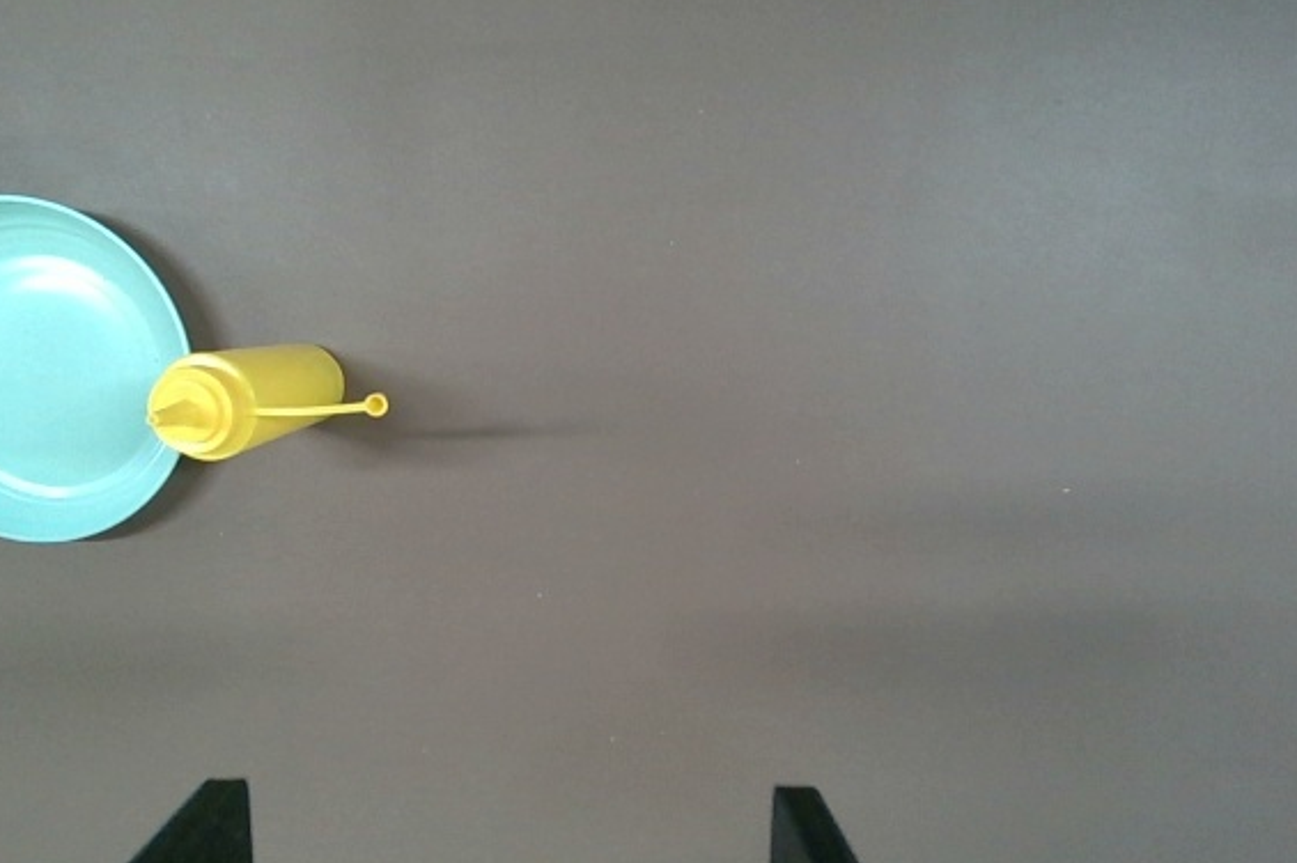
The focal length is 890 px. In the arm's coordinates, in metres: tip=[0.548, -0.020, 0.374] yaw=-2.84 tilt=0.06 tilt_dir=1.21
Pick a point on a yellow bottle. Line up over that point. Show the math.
Yellow bottle: at (255, 402)
Spot straight below the gripper: (576, 479)
Gap right in the picture: about -0.139 m
Gap up in the picture: about 0.058 m
Picture right, in the arm's axes = (cos(yaw), sin(yaw)) = (cos(-2.84), sin(-2.84)) = (-0.955, -0.297)
Picture up, in the arm's axes = (-sin(yaw), cos(yaw)) = (0.297, -0.955)
Move = gap right * picture right + gap up * picture up = -0.139 * (-0.955, -0.297) + 0.058 * (0.297, -0.955) = (0.150, -0.014) m
Target = tip + move = (0.548, -0.020) + (0.150, -0.014) = (0.698, -0.034) m
Length of the move = sqrt(0.150^2 + (-0.014)^2) = 0.151 m
Lined up already (within 0.02 m)? 0.151 >= 0.02, so no
